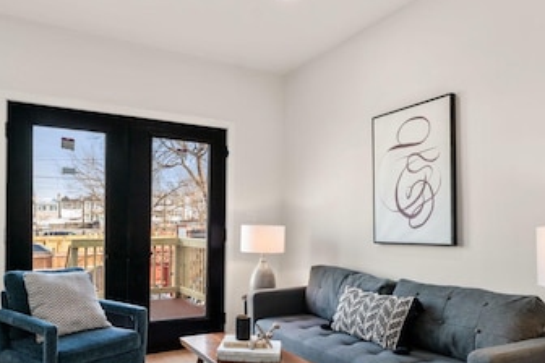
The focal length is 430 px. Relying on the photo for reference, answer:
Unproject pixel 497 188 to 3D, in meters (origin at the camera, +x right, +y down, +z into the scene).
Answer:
(1.32, 0.06, 2.73)

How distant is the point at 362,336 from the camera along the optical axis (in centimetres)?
268

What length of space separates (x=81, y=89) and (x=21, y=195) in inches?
39.2

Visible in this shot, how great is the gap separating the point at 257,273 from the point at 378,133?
4.93 feet

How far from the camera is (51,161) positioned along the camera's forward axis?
135 inches

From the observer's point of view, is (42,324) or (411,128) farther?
(411,128)

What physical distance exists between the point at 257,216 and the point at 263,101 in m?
1.19

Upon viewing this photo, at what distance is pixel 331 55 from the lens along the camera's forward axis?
13.4ft

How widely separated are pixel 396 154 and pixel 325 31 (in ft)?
3.97

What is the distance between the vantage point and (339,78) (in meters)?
3.97

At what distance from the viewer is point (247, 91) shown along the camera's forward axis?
448 cm

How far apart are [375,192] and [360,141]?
1.54 ft

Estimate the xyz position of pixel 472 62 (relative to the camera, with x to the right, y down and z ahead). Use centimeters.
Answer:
(123, -72, 294)

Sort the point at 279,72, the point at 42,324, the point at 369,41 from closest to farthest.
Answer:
the point at 42,324
the point at 369,41
the point at 279,72

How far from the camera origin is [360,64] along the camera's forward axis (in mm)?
3761

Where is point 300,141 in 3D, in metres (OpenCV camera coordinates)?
(0.26, -0.37, 4.41)

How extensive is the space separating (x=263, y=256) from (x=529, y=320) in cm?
251

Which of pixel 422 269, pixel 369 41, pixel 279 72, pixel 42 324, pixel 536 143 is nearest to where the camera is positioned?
pixel 42 324

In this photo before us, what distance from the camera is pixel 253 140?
14.6ft

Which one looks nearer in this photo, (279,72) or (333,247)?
(333,247)

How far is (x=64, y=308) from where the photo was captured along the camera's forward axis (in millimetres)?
2513

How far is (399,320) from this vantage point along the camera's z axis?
2.55m

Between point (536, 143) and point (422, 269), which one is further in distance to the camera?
point (422, 269)
